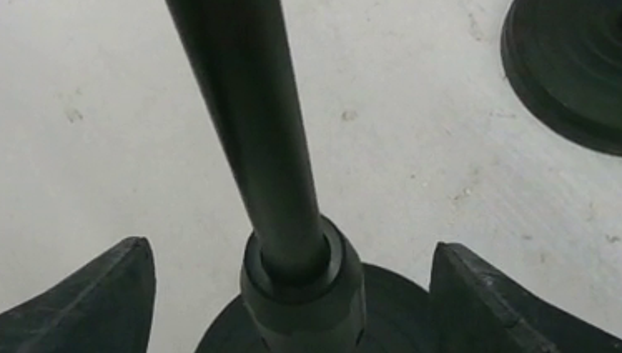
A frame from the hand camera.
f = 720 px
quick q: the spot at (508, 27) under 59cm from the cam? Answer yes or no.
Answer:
yes
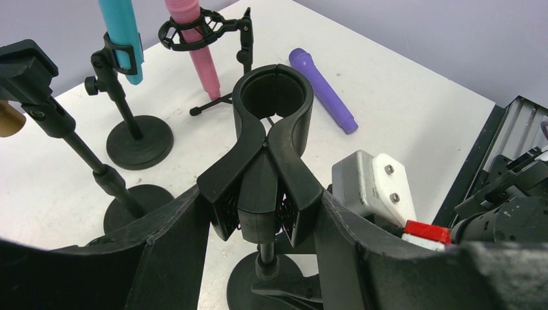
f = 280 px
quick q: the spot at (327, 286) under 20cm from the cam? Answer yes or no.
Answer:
yes
